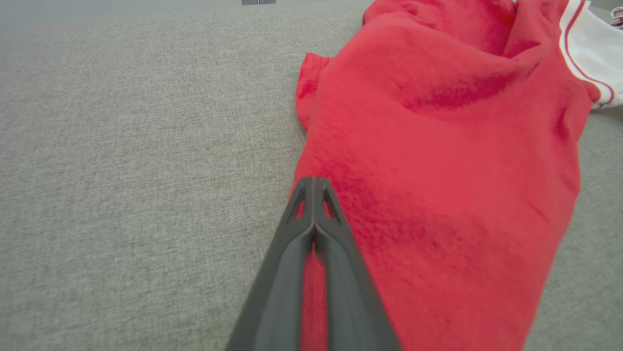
**Question:** Which one is more in the foreground, the spot at pixel (281,180) or the spot at pixel (97,37)? Reply in plain English.
**Answer:** The spot at pixel (281,180).

**Question:** Depth reading at the spot at pixel (149,25)? Reply in plain English.
**Answer:** I'd estimate 22.3 cm.

**Question:** How far away does the spot at pixel (431,22) sit from the point where this was shot? Reply in plain English.
**Answer:** About 21.8 cm.

**Question:** From the camera, how far is the spot at pixel (44,181)? Reply in plain English.
**Answer:** The spot at pixel (44,181) sits about 12.5 cm away.

**Question:** How far are the spot at pixel (497,41) and the spot at pixel (97,37) from each other? Reply in plain English.
**Answer:** Roughly 35.9 cm in a straight line.

